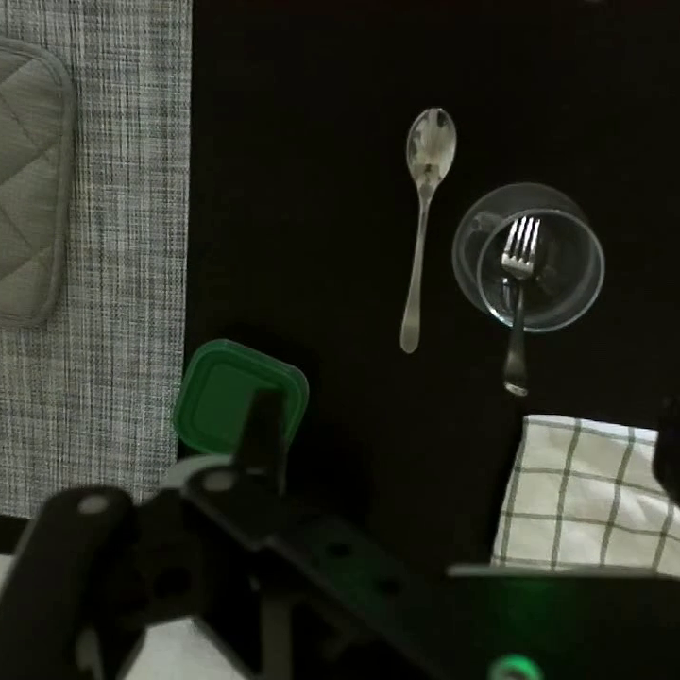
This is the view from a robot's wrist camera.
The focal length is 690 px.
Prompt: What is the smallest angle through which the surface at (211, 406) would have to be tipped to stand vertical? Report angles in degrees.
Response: 87

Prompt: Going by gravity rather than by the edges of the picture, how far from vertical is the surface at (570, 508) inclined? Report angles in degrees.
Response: 82

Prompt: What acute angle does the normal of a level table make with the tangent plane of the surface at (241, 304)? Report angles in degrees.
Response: 90

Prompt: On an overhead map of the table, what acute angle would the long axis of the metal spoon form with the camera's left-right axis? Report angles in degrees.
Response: 82

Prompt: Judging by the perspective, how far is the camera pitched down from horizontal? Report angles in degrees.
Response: 73

